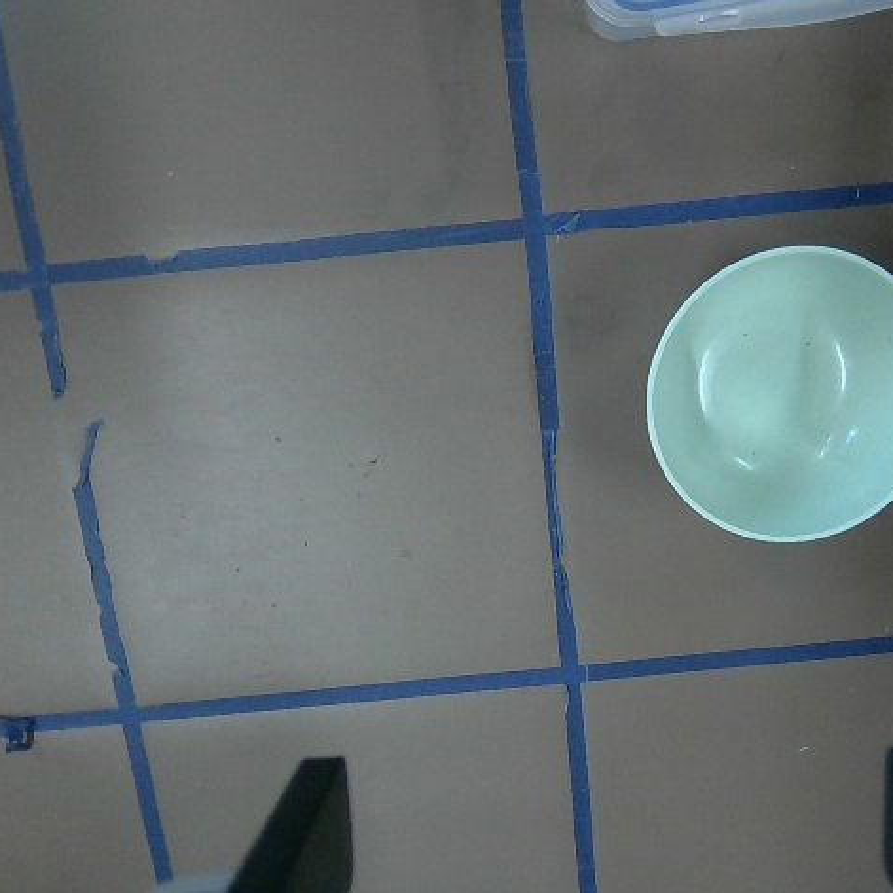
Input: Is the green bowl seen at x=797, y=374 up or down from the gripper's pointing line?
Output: Up.
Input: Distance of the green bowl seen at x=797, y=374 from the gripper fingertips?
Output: 328 millimetres.
